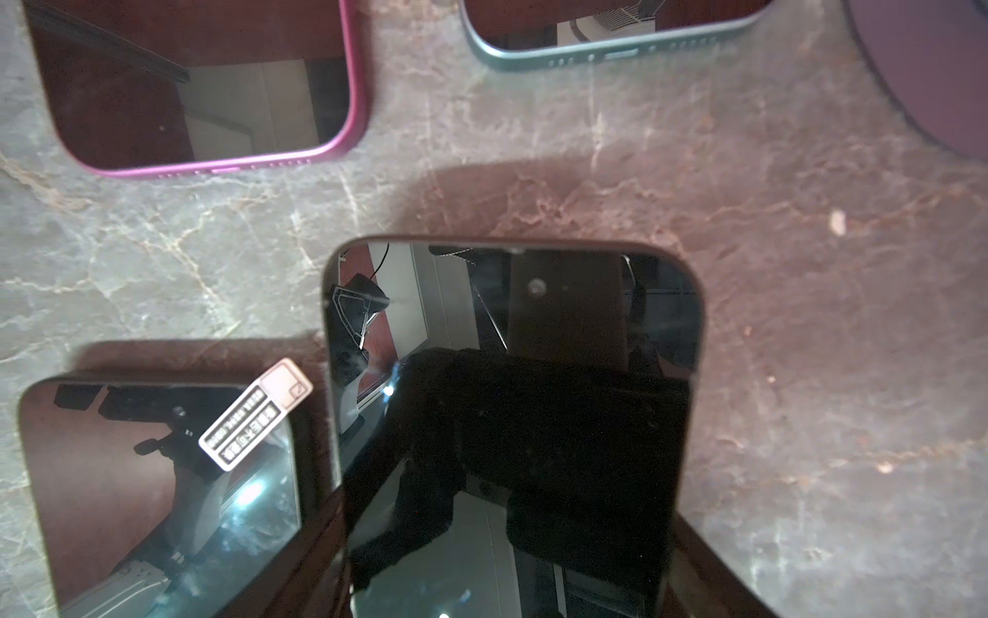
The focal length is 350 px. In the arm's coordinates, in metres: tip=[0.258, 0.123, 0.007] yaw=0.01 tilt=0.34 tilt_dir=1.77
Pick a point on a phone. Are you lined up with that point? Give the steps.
Phone: pixel (519, 33)
Spot straight below the gripper: (484, 490)
Offset right in the image ≈ 0.008 m
Offset up in the image ≈ 0.107 m
Image right, in the arm's axes = (cos(yaw), sin(yaw)) = (cos(0.01), sin(0.01)) = (1.000, 0.010)
Image up, in the arm's axes = (-sin(yaw), cos(yaw)) = (-0.010, 1.000)
Move = offset right * image right + offset up * image up = 0.008 * (1.000, 0.010) + 0.107 * (-0.010, 1.000) = (0.007, 0.107) m
Target = tip + move = (0.258, 0.123) + (0.007, 0.107) = (0.265, 0.230) m
Distance to move = sqrt(0.007^2 + 0.107^2) = 0.107 m
Lined up (within 0.02 m)? 0.107 >= 0.02, so no
